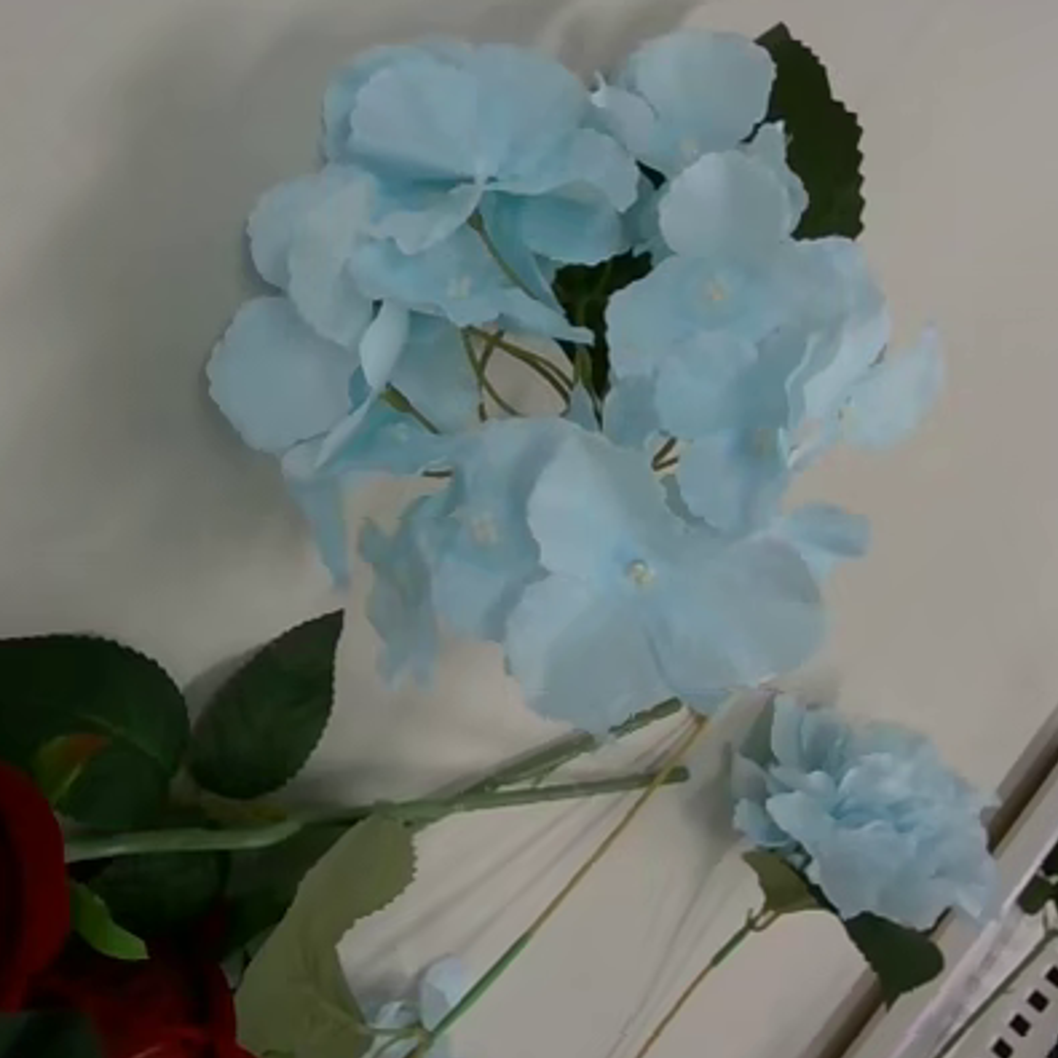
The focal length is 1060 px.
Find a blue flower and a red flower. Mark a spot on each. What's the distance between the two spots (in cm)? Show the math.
Blue flower: pixel (882, 820), depth ≈ 42.6 cm
Red flower: pixel (172, 1029), depth ≈ 26.3 cm
Difference in the image plane ≈ 22.5 cm
Depth difference = 42.6 − 26.3 = 16.3 cm
Total distance = √(difference in the image plane² + depth difference²) = √(22.5² + 16.3²) = 27.8 cm
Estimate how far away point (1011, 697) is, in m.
0.63
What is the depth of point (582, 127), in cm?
23.4
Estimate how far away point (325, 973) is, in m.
0.34
